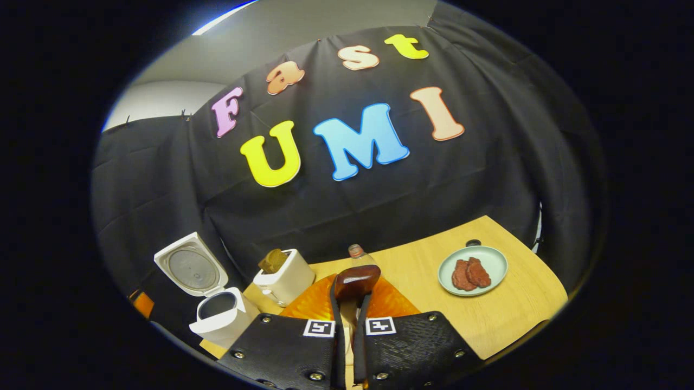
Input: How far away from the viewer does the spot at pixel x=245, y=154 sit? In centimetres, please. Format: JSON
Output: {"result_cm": 75.8}
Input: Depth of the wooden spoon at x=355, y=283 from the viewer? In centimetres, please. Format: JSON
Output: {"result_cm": 9.6}
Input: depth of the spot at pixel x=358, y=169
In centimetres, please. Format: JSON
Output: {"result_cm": 70.3}
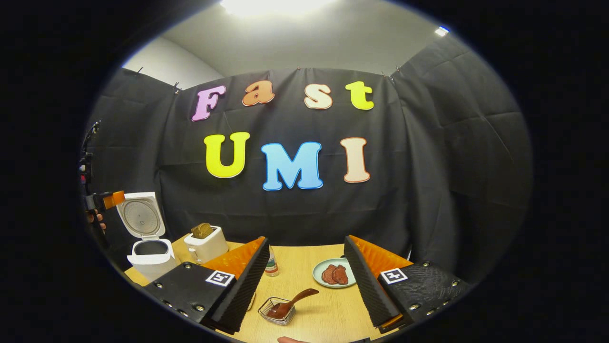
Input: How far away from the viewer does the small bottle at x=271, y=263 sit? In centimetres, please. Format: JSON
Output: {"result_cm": 46.3}
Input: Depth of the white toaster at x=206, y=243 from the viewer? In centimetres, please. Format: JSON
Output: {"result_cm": 48.3}
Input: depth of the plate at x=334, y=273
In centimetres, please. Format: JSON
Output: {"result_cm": 45.2}
